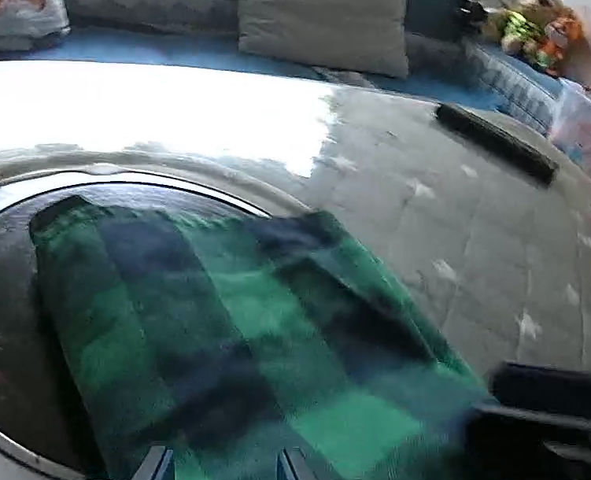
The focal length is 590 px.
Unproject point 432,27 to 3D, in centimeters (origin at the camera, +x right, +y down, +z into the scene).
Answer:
(53.8, -82.8, 212.7)

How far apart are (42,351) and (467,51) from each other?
2.197 m

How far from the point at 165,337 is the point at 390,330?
10.5 cm

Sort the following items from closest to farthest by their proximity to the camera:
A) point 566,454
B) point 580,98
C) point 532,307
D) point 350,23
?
point 566,454
point 532,307
point 580,98
point 350,23

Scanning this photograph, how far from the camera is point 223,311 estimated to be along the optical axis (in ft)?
0.811

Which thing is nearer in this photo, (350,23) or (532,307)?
(532,307)

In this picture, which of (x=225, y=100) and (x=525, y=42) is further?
(x=525, y=42)

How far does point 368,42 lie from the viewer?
1920mm

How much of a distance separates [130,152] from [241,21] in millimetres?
1530

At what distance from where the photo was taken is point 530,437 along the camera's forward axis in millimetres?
164

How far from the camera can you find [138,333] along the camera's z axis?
8.76 inches

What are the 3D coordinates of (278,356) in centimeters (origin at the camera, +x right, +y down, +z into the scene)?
(-0.7, 4.8, 23.8)

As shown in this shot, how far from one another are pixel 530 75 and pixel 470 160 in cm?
149.9

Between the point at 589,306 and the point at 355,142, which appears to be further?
the point at 355,142

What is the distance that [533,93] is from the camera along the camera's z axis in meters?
1.840

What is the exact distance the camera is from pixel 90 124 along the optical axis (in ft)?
1.460

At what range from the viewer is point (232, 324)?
24.3 centimetres

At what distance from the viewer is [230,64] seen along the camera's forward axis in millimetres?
1671

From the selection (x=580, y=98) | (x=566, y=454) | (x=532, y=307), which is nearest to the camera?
(x=566, y=454)

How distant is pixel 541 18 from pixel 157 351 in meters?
2.200

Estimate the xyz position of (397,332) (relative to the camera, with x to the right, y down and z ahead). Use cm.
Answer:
(4.8, 4.2, 26.8)

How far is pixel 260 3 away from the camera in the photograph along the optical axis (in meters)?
1.799

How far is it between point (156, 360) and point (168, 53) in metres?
1.542
